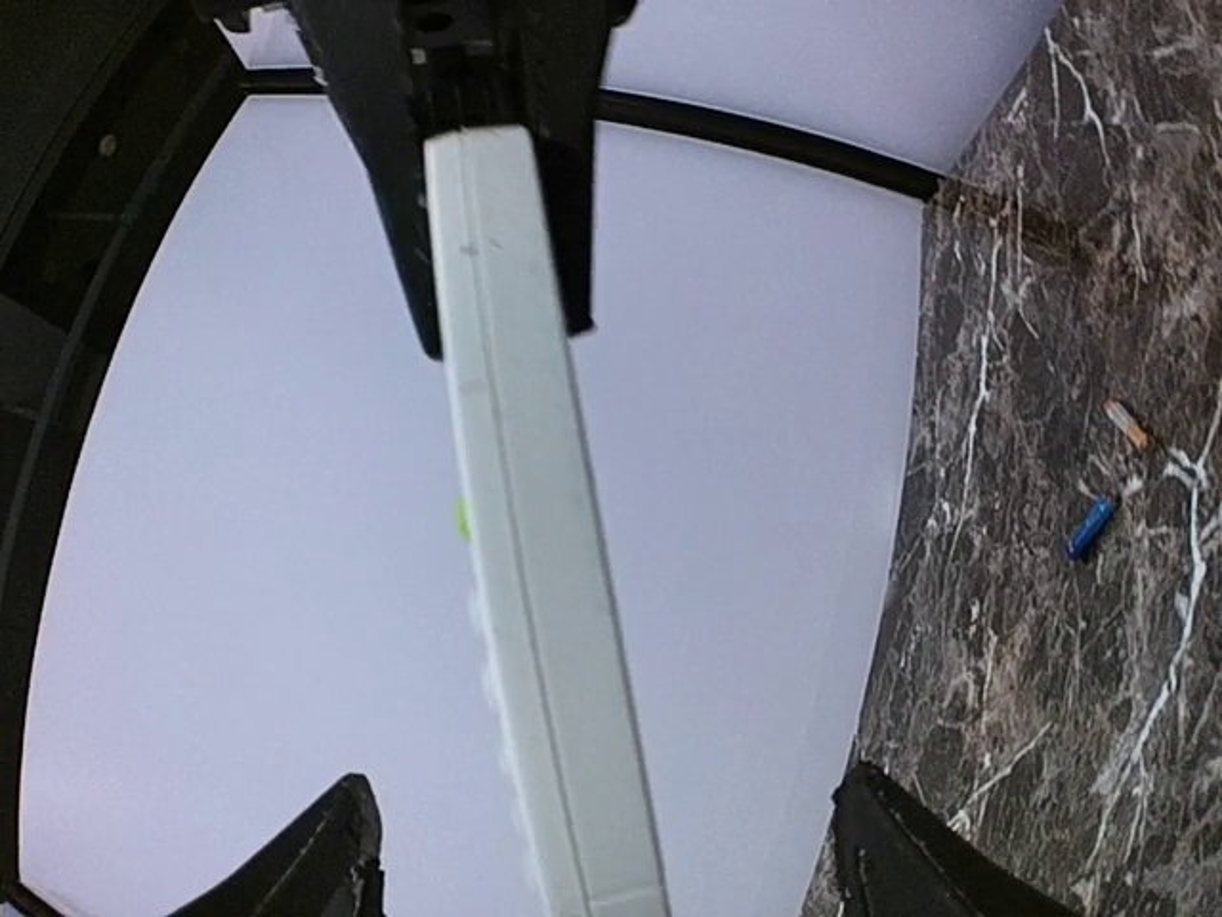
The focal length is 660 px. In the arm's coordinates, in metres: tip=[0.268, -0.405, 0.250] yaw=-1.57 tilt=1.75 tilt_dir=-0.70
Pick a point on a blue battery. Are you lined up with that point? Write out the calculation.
Blue battery: at (1104, 507)
Spot straight below the gripper: right of the image
Error right in the image ≈ 0.146 m (measured parallel to the ground, though from here the point appears left of the landing spot)
Error up in the image ≈ 0.162 m
Image right, in the arm's axes = (cos(yaw), sin(yaw)) = (cos(-1.57), sin(-1.57)) = (0.001, -1.000)
Image up, in the arm's axes = (-sin(yaw), cos(yaw)) = (1.000, 0.001)
Move = error right * image right + error up * image up = 0.146 * (0.001, -1.000) + 0.162 * (1.000, 0.001) = (0.162, -0.146) m
Target = tip + move = (0.268, -0.405) + (0.162, -0.146) = (0.430, -0.551) m
Distance to move = sqrt(0.162^2 + (-0.146)^2) = 0.218 m
Lined up (within 0.02 m)? 0.218 >= 0.02, so no
